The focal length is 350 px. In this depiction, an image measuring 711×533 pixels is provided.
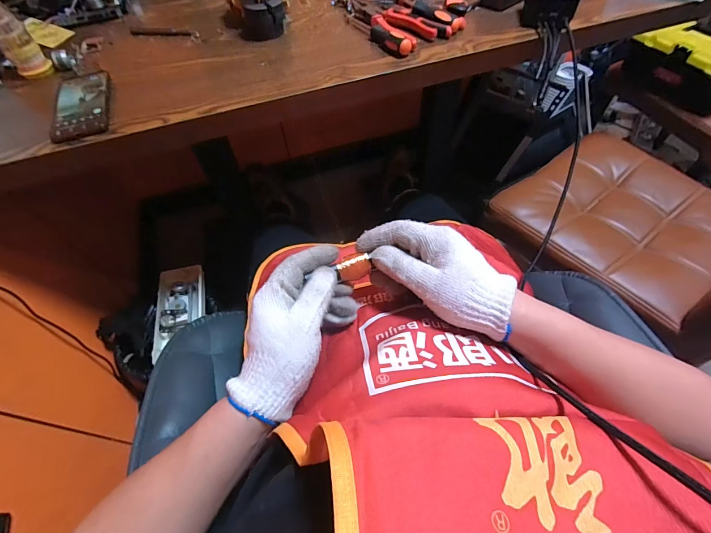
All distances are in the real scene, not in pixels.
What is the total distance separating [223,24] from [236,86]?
215 mm

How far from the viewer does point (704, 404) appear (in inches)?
11.50

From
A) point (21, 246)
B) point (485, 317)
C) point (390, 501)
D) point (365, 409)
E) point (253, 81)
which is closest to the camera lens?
point (390, 501)

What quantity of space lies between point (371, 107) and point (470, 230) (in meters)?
0.70

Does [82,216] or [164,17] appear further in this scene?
[82,216]

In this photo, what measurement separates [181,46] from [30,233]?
0.51m

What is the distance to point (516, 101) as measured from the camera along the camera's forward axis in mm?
1046

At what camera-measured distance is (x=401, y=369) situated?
284 millimetres

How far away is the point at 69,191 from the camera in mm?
872

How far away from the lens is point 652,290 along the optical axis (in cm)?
64.8

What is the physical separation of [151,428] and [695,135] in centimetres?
134.7

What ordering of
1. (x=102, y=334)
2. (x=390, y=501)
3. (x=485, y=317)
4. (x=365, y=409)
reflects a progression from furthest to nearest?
(x=102, y=334)
(x=485, y=317)
(x=365, y=409)
(x=390, y=501)

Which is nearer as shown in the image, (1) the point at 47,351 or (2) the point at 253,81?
(2) the point at 253,81

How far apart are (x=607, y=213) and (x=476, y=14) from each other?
499 millimetres

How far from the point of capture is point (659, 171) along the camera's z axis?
2.611 ft

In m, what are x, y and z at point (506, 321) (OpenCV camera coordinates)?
(0.129, 0.047, 0.299)

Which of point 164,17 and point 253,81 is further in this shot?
point 164,17

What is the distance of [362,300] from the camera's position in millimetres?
390

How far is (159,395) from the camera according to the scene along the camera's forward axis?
45.0cm

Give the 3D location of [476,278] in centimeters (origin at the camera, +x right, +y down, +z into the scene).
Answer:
(10.5, 1.1, 30.3)

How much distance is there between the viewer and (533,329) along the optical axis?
0.31 meters

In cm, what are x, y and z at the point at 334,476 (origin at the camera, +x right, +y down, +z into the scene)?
(-1.0, 10.2, 17.0)

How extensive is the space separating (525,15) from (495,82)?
1.699 ft
